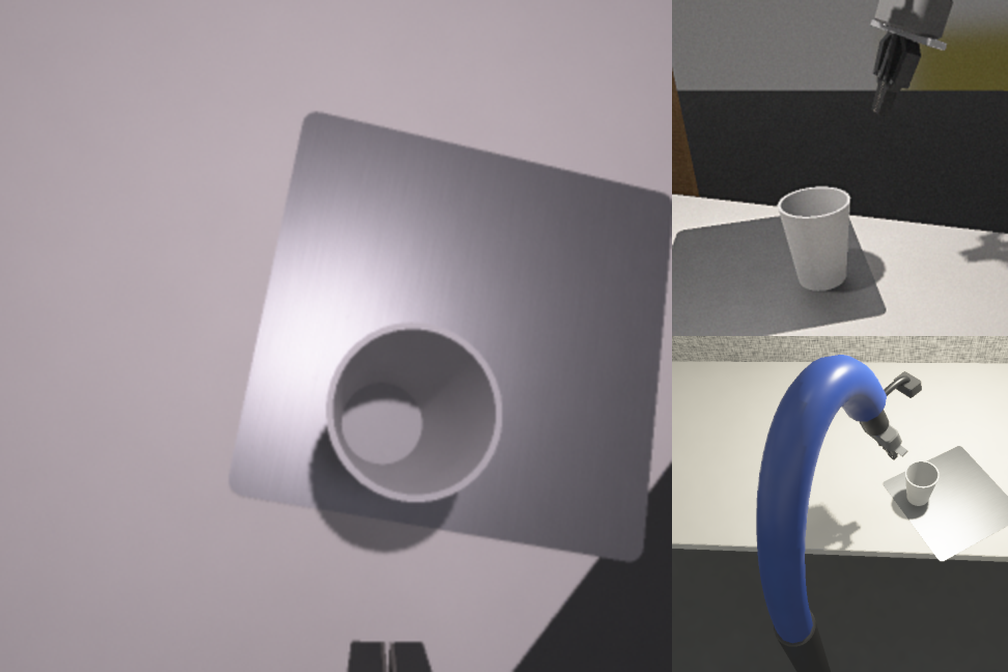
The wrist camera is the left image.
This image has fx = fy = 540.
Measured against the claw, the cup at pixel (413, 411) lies right.
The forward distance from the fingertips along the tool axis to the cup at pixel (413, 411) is 20.6 centimetres.
